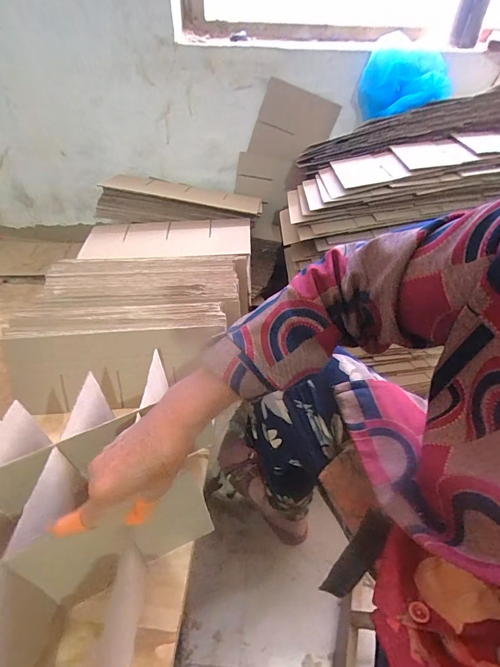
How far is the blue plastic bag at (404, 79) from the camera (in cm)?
71.6
